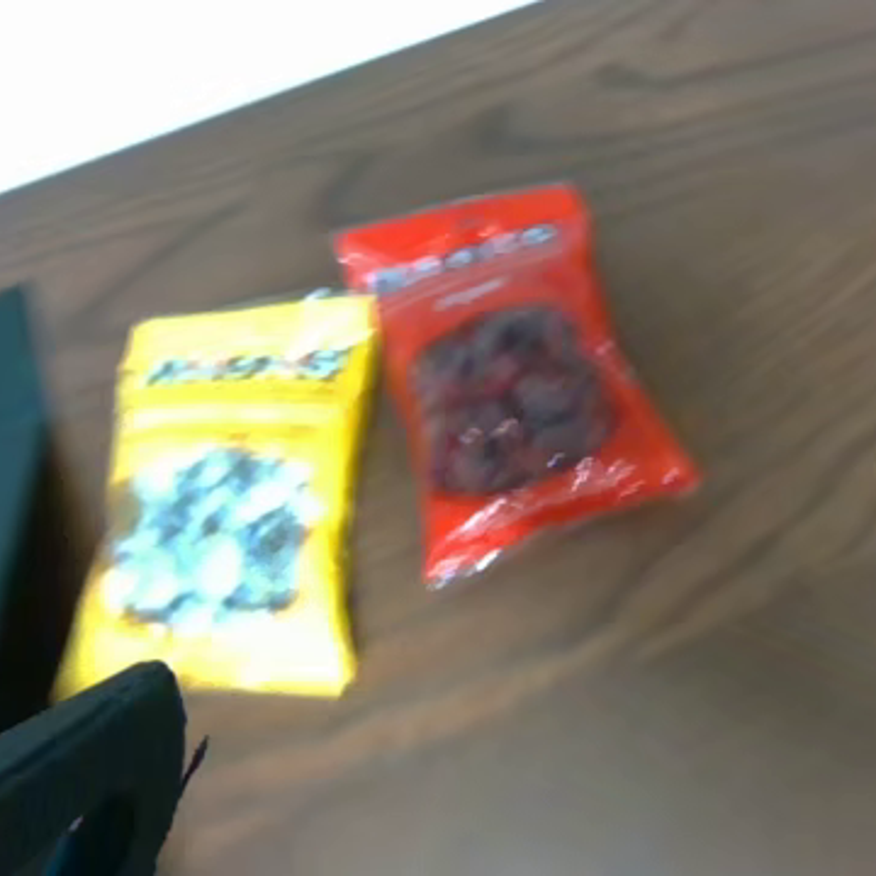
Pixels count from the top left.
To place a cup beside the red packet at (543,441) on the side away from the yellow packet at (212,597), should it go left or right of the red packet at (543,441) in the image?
right
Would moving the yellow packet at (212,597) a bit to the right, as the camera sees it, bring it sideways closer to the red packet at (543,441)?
yes
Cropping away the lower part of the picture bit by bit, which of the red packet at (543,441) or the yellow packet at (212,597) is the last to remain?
the red packet
